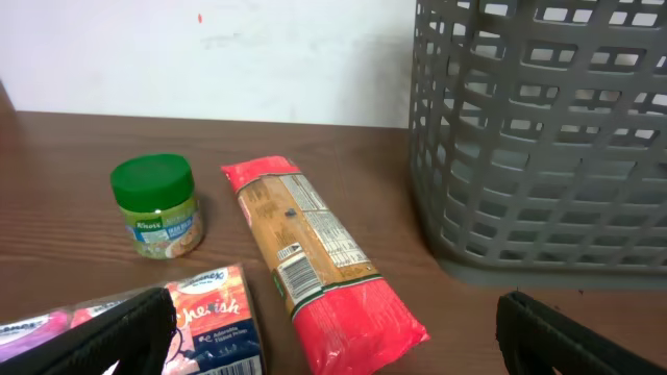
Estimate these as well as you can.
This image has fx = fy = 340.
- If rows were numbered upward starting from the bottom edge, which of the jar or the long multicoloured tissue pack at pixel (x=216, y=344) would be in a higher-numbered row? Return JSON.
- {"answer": "the jar"}
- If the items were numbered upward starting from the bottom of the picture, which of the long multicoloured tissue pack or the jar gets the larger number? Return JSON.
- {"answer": "the jar"}
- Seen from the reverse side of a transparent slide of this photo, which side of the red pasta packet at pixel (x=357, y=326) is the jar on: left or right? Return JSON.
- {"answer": "right"}
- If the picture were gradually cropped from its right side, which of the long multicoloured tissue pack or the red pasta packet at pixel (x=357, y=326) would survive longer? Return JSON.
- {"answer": "the long multicoloured tissue pack"}
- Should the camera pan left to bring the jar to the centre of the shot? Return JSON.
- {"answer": "yes"}
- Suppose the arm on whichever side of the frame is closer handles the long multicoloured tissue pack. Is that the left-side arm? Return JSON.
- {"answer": "yes"}
